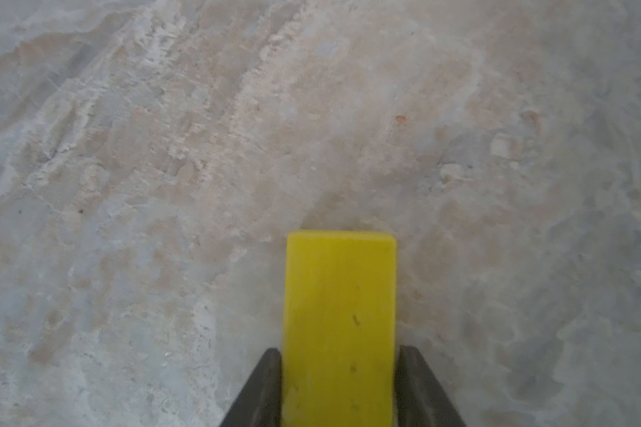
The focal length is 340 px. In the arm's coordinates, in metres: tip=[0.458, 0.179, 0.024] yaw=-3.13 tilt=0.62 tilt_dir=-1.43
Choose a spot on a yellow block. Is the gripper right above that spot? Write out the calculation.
Yellow block: at (340, 294)
Where the gripper would land: (342, 362)
Offset right in the picture ≈ 0.000 m
Offset up in the picture ≈ 0.020 m
Picture right, in the arm's axes = (cos(yaw), sin(yaw)) = (cos(-3.13), sin(-3.13)) = (-1.000, -0.012)
Picture up, in the arm's axes = (-sin(yaw), cos(yaw)) = (0.012, -1.000)
Move = offset right × picture right + offset up × picture up = 0.000 × (-1.000, -0.012) + 0.020 × (0.012, -1.000) = (0.000, -0.020) m
New position = tip + move = (0.458, 0.179) + (0.000, -0.020) = (0.458, 0.159) m
Distance to move = √(0.000² + (-0.020)²) = 0.02000 m
Lined up (within 0.02 m)? 0.02000 ≥ 0.02, so no
